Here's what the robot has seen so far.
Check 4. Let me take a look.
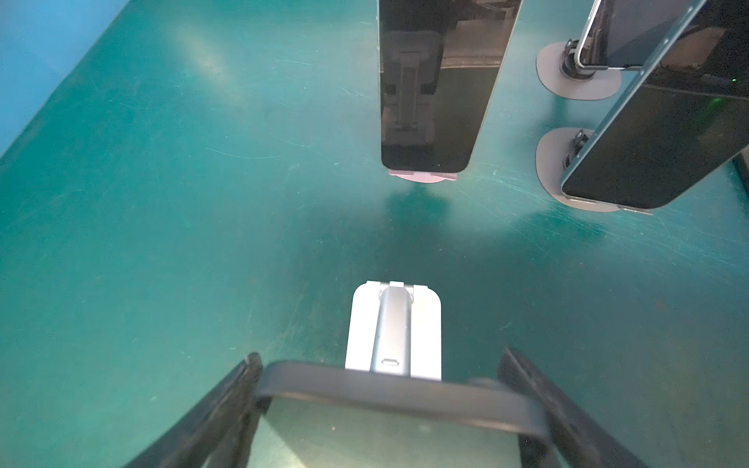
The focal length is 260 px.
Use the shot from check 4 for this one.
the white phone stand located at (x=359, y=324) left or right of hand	Left
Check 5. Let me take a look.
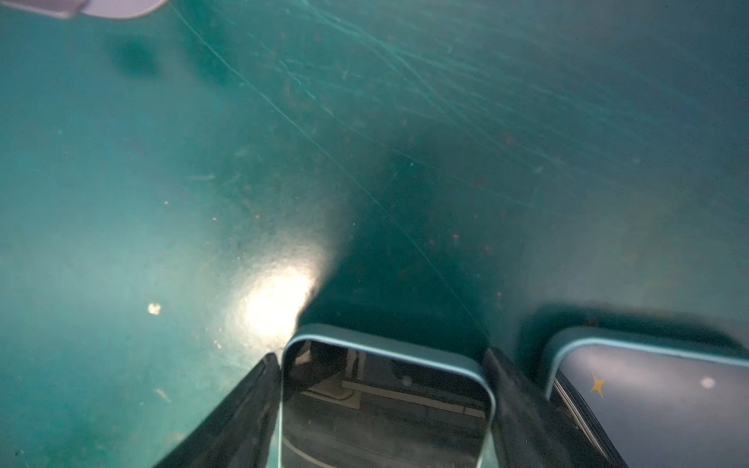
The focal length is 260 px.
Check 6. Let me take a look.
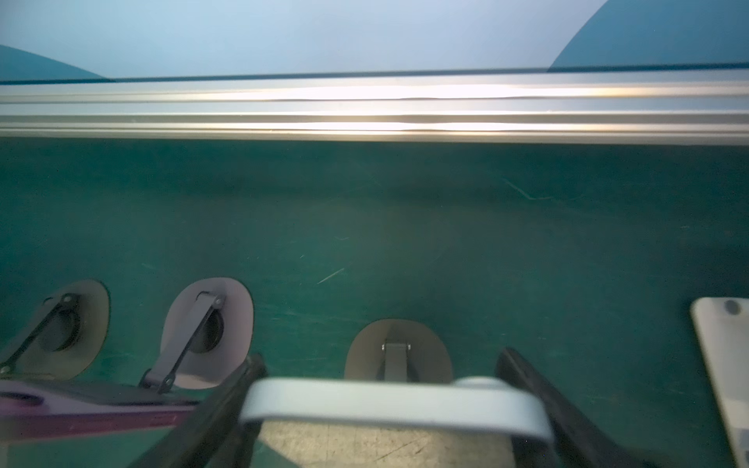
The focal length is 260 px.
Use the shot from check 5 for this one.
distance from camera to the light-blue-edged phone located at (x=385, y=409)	9 centimeters
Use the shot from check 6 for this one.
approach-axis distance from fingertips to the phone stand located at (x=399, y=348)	8 centimeters
